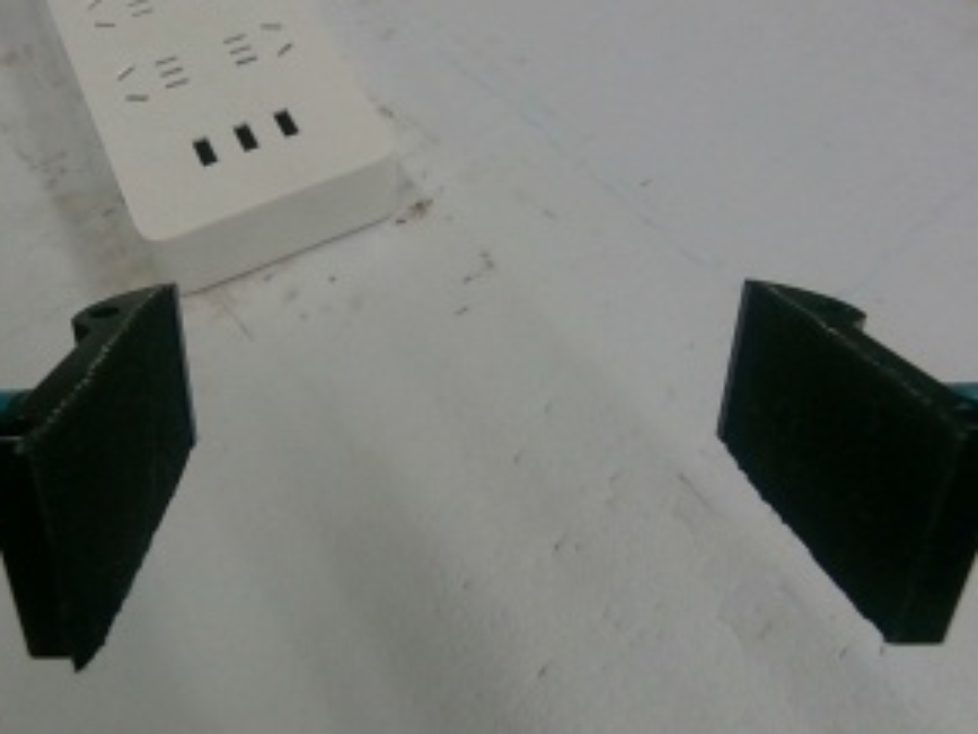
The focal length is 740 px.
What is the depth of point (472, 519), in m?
0.206
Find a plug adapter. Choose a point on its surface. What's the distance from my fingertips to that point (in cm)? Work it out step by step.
Where the fingertips would meet: at (455, 424), depth ~ 11.2 cm
Plug adapter: at (248, 140), depth ~ 23.4 cm
Forward = object depth - fingertip depth = 23.4 - 11.2 = 12.2 cm
Right of the fingertips ~ -5.6 cm
Down from the fingertips ~ -8.2 cm
Distance = sqrt(forward**2 + right**2 + down**2) = sqrt(12.2**2 + (-5.6)**2 + (-8.2)**2) = 15.7 cm
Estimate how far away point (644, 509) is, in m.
0.207
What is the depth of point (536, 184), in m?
0.265
